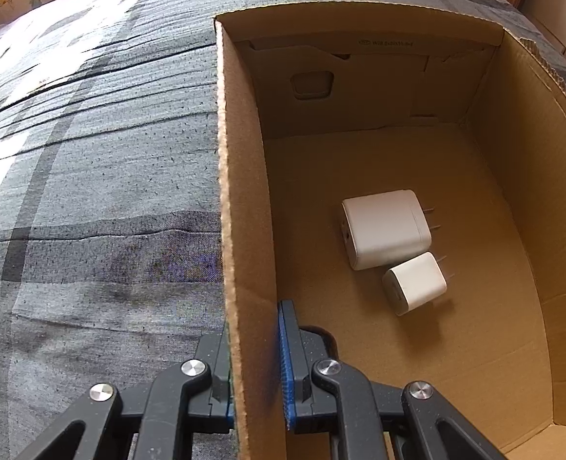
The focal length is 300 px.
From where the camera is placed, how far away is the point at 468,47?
16.5 cm

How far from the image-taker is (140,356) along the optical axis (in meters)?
0.164

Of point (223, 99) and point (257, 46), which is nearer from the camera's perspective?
point (223, 99)

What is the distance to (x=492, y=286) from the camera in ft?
0.591

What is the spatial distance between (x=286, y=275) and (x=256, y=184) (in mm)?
83

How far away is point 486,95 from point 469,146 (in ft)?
0.171

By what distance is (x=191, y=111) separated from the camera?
0.862ft

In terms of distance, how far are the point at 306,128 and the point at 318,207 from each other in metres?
0.068

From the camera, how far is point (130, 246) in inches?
7.86

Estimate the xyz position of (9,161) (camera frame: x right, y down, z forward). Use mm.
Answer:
(-329, -86, 248)

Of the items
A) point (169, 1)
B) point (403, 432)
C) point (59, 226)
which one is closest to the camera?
point (403, 432)

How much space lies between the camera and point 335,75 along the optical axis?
0.190 meters

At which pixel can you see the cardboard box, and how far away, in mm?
[243, 208], 101 mm

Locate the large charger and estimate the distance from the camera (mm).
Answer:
(387, 227), 173 mm

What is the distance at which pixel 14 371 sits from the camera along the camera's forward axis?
14.9 cm

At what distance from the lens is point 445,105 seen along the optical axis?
0.722 ft

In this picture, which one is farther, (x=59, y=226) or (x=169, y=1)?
(x=169, y=1)

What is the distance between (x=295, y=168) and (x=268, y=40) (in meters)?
0.097

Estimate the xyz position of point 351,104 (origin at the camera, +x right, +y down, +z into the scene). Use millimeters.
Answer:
(54, -96, 214)
